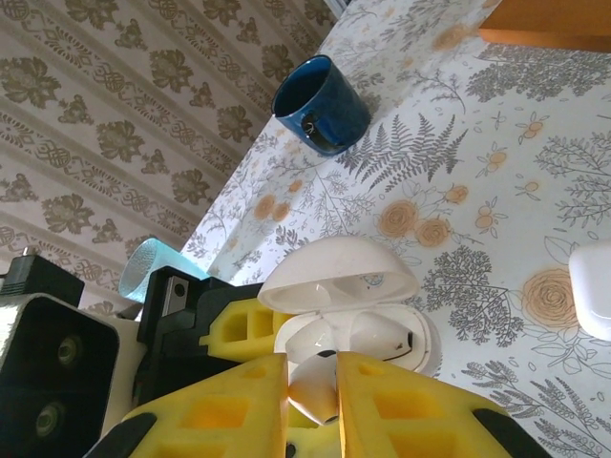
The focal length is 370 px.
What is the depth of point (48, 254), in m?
0.58
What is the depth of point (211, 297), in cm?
14.6
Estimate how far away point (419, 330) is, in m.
0.10
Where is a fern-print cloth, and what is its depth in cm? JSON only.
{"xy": [478, 172], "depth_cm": 31.9}
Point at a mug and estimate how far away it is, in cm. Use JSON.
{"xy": [317, 104], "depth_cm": 39.4}
